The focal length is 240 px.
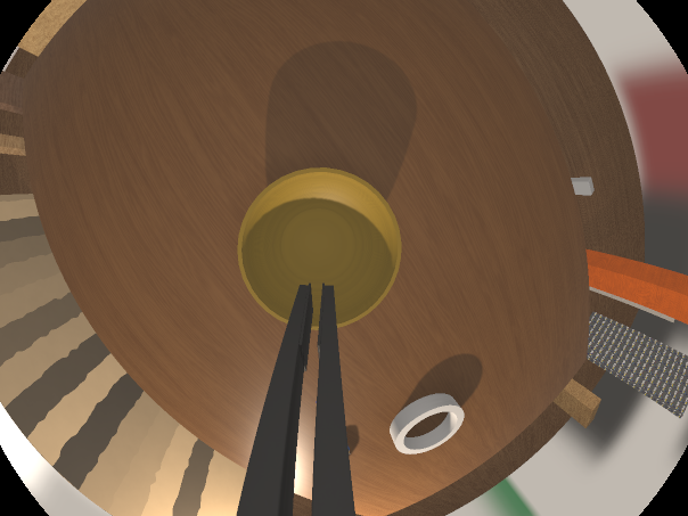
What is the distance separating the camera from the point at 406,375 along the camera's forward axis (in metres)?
0.240

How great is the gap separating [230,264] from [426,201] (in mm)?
181

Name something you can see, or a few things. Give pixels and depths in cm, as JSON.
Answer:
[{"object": "bowl", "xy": [319, 244], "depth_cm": 19.6}]

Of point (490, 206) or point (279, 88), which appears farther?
point (490, 206)

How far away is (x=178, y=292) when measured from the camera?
0.613 feet

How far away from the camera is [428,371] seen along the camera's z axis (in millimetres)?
245

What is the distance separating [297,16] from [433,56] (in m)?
0.144

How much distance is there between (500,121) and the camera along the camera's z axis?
204 millimetres

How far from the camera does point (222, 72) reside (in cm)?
15.6

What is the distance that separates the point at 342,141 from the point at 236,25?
0.575 feet

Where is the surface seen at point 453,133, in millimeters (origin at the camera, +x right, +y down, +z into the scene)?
(107, -121, 199)

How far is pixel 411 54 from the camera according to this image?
0.177 meters

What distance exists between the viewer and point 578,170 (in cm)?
117.5

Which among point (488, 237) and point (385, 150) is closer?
point (385, 150)

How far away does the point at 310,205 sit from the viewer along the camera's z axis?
0.186 metres

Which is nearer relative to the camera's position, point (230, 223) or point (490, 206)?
point (230, 223)

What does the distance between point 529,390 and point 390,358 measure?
0.325m

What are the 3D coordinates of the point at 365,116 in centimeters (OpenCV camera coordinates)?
(1.8, -12.2, 18.5)
